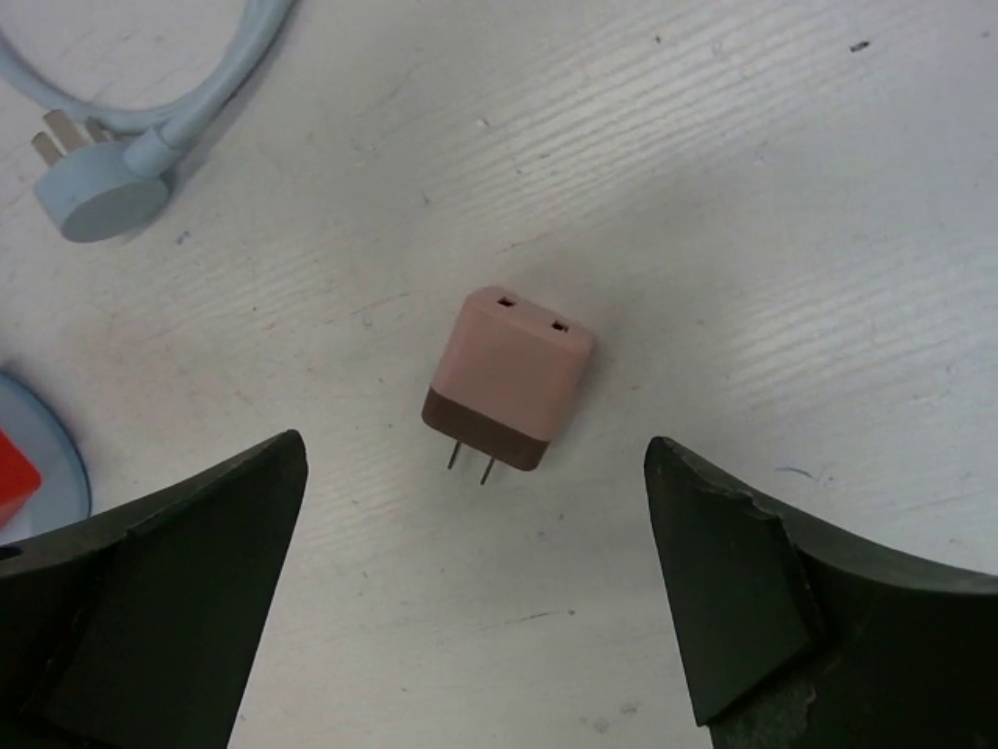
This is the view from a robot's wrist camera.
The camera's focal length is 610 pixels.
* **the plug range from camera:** 0.18m
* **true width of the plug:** 0.04m
